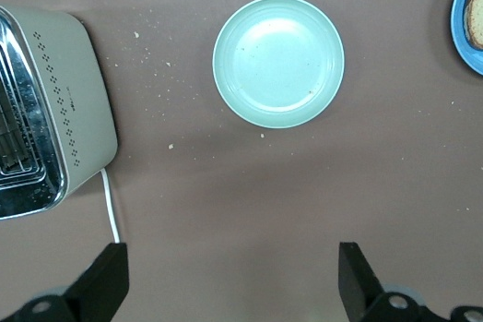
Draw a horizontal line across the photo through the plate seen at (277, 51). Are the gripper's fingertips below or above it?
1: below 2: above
1

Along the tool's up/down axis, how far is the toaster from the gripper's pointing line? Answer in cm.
1.8 cm up

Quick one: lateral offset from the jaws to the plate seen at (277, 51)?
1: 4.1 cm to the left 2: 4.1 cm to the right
2

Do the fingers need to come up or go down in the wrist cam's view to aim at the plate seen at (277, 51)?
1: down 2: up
2

